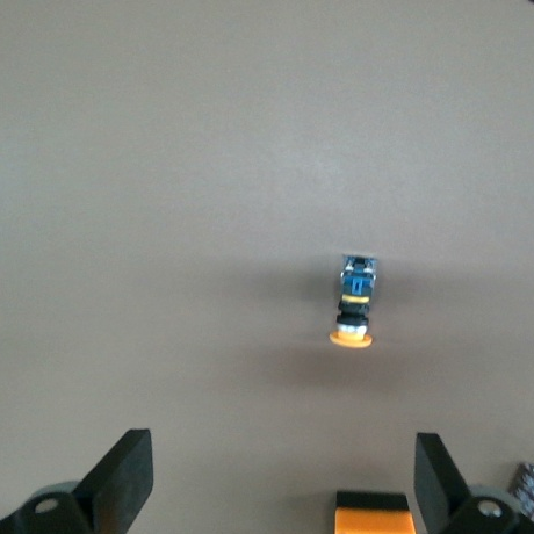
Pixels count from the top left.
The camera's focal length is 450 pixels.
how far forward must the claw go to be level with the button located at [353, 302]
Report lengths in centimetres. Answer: I'd say 22.7 cm.
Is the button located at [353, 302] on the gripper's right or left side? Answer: Right, no doubt.
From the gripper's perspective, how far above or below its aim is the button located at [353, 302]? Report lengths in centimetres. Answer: 1.5 cm up in the wrist view.
